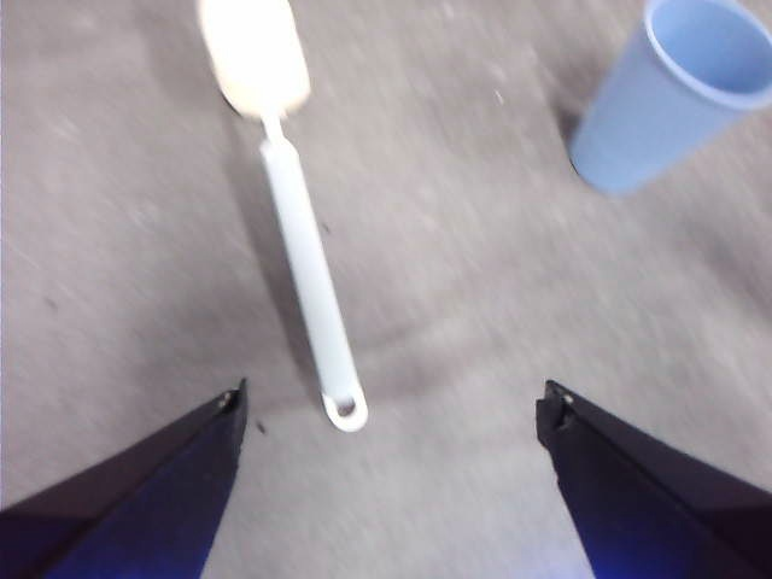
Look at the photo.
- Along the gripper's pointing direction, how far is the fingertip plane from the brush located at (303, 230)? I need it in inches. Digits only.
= 6.9
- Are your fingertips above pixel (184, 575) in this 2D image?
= yes
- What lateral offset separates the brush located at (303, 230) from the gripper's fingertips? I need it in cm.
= left: 5.0
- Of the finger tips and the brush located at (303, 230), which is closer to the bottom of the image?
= the finger tips
